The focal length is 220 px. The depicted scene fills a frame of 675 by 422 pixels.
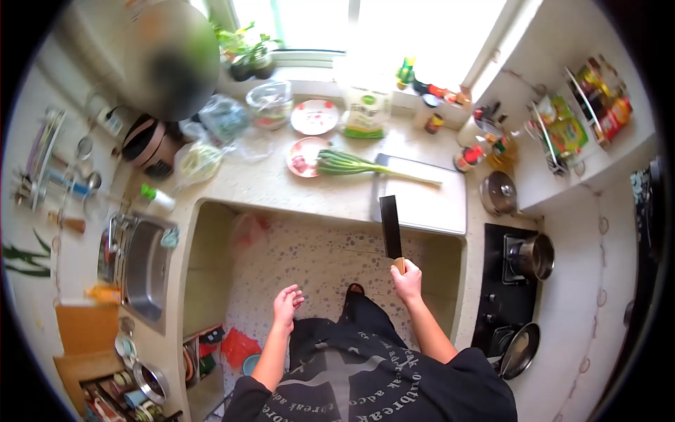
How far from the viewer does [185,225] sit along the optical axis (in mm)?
803

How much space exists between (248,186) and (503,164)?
1220 mm

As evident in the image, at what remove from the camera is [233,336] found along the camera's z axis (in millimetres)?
1278

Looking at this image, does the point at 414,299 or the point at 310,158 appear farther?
the point at 310,158

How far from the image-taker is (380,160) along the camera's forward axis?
35.71 inches

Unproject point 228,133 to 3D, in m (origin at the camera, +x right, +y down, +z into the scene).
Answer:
(-0.467, -0.330, 0.864)

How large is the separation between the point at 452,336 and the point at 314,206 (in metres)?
0.807

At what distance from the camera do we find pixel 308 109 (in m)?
0.941

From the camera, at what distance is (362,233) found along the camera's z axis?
1.574 metres

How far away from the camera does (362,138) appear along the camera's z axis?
0.866 metres

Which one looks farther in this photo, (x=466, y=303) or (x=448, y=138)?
(x=448, y=138)

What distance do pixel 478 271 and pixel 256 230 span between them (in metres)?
1.338

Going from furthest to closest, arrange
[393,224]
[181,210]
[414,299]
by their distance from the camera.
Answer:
[181,210], [393,224], [414,299]

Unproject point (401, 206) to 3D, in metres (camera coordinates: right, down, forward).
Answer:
(0.274, 0.001, 0.817)

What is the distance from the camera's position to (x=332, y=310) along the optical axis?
1394mm

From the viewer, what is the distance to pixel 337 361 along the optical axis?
1.154 ft

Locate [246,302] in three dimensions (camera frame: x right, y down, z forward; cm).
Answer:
(-64.3, 72.4, 143.3)

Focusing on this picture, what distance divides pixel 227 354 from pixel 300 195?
1348 mm

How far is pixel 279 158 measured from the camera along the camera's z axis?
882 mm

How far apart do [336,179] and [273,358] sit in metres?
0.654

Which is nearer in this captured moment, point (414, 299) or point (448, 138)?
point (414, 299)

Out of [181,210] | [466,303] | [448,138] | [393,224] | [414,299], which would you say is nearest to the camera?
[414,299]

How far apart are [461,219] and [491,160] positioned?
19.76 inches
